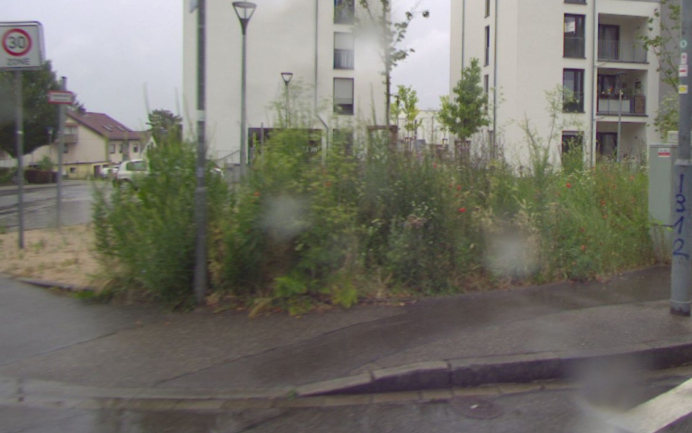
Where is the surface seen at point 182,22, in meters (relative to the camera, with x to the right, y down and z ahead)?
(-10.06, -11.66, 38.84)

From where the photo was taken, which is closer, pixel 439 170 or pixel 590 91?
pixel 439 170

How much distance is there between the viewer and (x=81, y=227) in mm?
6762

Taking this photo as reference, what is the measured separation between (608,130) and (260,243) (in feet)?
110

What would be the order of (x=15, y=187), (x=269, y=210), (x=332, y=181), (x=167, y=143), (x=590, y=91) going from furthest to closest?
(x=15, y=187) → (x=590, y=91) → (x=167, y=143) → (x=332, y=181) → (x=269, y=210)

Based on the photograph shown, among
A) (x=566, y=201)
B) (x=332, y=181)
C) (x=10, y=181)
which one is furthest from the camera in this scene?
(x=10, y=181)

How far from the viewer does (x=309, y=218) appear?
568 cm

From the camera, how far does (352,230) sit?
5716 millimetres

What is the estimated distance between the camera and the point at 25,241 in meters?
9.92

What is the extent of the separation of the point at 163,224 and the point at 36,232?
6535 mm

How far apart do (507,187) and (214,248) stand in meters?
3.71

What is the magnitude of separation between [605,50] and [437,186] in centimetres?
3202

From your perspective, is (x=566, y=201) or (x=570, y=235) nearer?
(x=570, y=235)

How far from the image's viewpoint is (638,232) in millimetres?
7185

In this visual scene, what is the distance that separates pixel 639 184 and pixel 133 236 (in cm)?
699

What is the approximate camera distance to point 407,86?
157ft

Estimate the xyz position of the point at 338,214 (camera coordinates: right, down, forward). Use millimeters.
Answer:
(-56, -24, 5696)

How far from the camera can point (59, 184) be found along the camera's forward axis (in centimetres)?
1168

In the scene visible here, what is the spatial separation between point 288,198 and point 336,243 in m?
0.68

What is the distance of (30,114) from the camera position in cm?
5196

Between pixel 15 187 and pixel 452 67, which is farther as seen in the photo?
pixel 452 67

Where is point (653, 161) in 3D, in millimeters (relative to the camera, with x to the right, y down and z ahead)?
(3847, -641, 7153)

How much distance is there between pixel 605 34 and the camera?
111 feet
